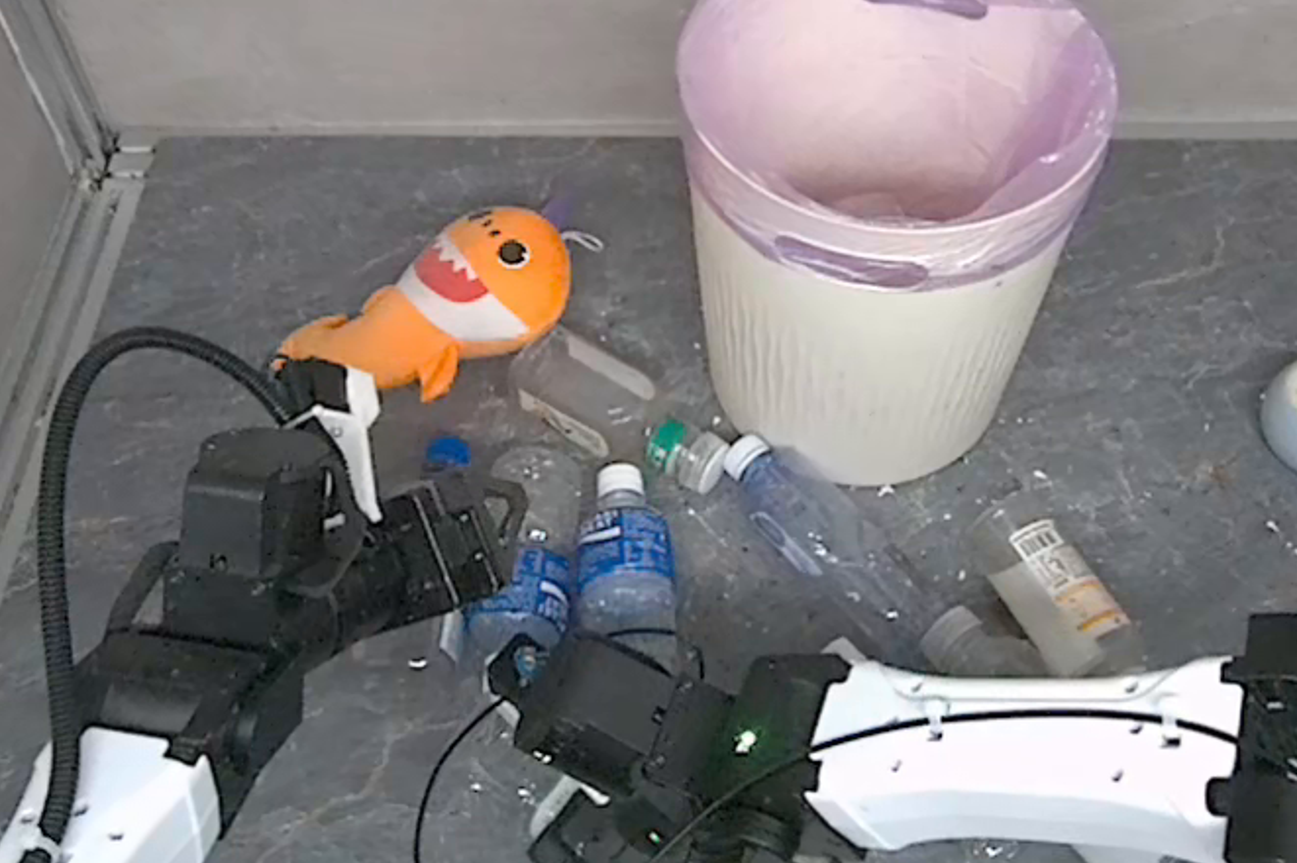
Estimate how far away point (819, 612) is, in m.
0.952
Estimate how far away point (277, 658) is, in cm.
62.2
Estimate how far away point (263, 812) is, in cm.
87.3
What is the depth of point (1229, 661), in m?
0.508
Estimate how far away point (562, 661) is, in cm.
67.0
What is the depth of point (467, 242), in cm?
103.9
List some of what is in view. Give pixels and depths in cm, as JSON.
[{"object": "Pocari Sweat bottle", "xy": [534, 603], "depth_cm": 89.2}, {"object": "orange shark plush toy", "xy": [487, 281], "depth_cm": 101.7}, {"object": "long clear blue-tint bottle", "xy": [803, 510], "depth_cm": 94.5}, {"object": "cream ribbed trash bin", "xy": [817, 373], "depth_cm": 90.4}, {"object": "pink plastic bin liner", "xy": [903, 110], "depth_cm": 101.7}]
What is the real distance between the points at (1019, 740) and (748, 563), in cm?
45.1
